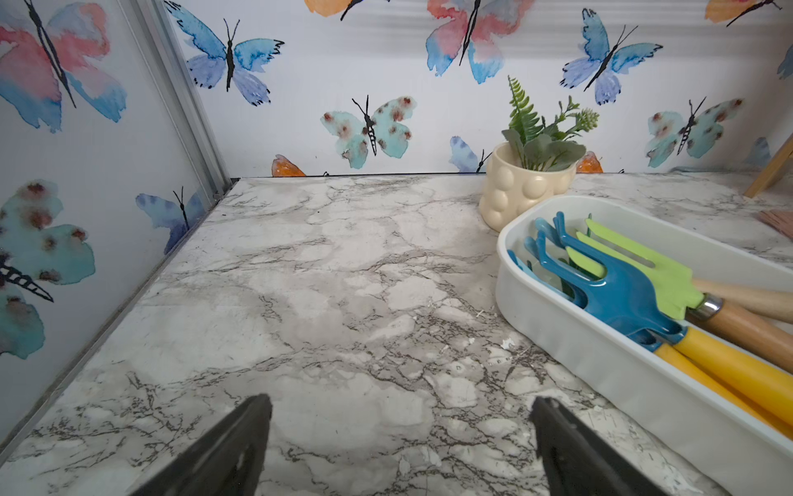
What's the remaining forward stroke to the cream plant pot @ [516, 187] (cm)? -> About 24.2 cm.
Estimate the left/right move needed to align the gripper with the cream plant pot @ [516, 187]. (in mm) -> Right by 128 mm.
